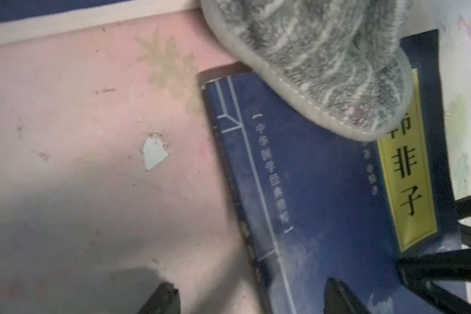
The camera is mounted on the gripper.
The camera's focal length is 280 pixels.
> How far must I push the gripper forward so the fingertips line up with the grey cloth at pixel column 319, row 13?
1.6 in.
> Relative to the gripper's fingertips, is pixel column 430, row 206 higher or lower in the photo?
Higher.
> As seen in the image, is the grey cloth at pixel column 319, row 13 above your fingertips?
Yes.
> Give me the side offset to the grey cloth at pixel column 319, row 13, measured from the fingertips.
0.9 in right.
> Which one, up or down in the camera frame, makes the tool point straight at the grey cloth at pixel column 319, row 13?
Up.
